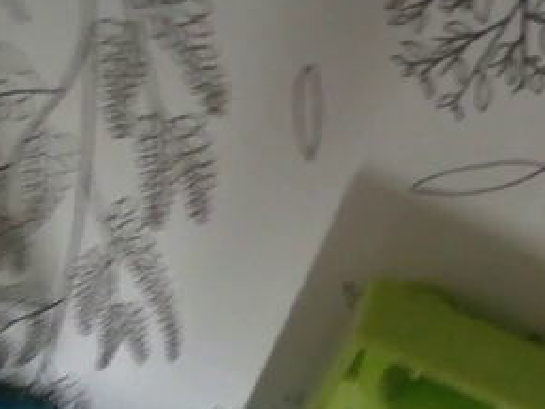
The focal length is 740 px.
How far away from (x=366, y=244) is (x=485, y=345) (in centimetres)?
1.7

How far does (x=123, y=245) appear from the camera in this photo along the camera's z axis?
9.7 cm

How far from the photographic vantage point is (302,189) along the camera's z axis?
83 millimetres

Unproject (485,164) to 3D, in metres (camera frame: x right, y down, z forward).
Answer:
(0.022, -0.004, 0.073)

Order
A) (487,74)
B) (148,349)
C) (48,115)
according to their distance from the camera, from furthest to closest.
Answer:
1. (148,349)
2. (48,115)
3. (487,74)

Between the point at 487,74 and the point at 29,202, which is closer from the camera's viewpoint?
the point at 487,74

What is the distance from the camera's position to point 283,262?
9.0cm

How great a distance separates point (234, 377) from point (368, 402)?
25 millimetres

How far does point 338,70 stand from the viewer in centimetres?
7.2

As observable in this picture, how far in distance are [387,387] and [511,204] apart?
0.089 ft

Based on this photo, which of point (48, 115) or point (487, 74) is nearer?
point (487, 74)

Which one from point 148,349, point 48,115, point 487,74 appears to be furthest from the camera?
point 148,349

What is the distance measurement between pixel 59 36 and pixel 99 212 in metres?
0.024

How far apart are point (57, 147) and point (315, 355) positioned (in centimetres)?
4.2

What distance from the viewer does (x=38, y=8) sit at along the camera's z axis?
8.0cm

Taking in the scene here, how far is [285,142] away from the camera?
0.079 m

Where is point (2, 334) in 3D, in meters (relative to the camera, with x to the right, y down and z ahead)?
(-0.042, 0.021, 0.119)

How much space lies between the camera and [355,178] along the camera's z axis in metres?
0.079

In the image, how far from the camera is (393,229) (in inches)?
3.22

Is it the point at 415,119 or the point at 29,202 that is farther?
the point at 29,202

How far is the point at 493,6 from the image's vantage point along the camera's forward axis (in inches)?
2.50

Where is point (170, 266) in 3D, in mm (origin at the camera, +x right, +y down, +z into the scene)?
(-13, 8, 97)
